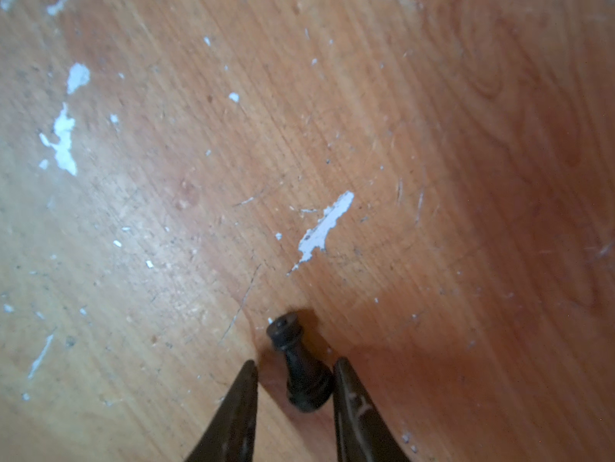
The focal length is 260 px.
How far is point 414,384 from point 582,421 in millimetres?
76

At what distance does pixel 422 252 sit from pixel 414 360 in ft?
0.136

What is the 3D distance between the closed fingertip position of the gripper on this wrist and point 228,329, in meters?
0.030

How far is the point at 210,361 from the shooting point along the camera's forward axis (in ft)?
0.329

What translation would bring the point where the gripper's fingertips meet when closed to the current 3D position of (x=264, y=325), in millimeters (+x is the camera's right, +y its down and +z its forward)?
(-13, -15, 3)

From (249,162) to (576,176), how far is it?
116 millimetres

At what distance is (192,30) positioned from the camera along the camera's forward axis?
0.078 meters

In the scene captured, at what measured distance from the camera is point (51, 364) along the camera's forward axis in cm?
9.6

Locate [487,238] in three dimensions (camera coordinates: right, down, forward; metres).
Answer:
(0.066, 0.002, 0.098)

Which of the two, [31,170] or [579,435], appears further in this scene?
[579,435]

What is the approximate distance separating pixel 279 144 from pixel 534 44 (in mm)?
88

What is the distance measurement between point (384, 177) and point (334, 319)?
5.2 cm

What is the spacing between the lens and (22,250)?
0.287 ft

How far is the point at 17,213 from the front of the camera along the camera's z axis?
0.085 metres

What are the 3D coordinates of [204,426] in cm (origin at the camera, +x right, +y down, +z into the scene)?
(-4.2, 7.4, 10.5)

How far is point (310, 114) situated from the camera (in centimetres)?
8.5

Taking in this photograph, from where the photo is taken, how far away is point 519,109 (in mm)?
90

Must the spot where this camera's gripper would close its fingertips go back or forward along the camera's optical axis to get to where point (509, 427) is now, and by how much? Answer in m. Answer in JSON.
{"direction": "forward", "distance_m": 0.019}

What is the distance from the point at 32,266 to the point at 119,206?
0.129ft

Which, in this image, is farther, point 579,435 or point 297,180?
point 579,435

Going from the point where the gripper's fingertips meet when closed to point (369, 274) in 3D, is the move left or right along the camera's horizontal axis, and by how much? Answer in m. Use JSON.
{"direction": "right", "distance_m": 0.026}

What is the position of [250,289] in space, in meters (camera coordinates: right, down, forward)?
(-0.021, 0.020, 0.096)

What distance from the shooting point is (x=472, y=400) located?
11.1cm

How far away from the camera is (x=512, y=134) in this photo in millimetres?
91
